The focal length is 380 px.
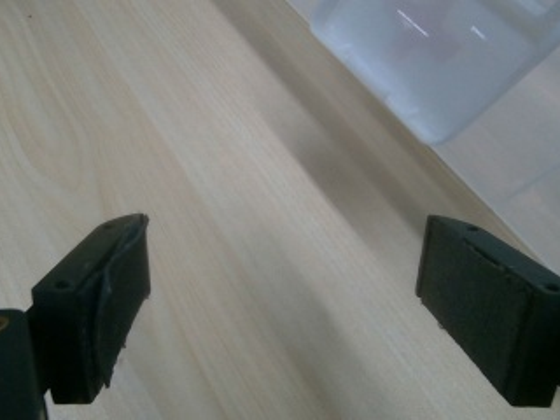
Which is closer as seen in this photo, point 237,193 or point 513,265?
point 513,265

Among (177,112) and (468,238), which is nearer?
(468,238)

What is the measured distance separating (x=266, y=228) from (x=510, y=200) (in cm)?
11.2

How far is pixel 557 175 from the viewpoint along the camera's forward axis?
7.42 inches

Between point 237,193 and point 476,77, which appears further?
point 237,193

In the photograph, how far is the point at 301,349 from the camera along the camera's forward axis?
6.03 inches

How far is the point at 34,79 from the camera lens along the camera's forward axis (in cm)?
19.1

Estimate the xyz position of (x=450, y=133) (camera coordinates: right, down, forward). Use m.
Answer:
(0.053, -0.024, 0.123)

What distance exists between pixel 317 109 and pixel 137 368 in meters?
0.144

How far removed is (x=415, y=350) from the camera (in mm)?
157

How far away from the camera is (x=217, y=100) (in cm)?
19.2

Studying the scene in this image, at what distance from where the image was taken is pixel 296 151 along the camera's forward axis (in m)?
0.185

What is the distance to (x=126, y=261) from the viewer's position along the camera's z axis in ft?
0.261

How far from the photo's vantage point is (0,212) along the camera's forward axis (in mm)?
164

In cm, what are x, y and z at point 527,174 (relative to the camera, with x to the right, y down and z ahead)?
(11.6, -1.7, 18.8)

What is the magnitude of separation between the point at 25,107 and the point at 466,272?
20.9cm

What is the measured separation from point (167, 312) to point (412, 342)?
0.329 feet

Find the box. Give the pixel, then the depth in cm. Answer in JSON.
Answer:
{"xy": [445, 60], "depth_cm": 12.4}
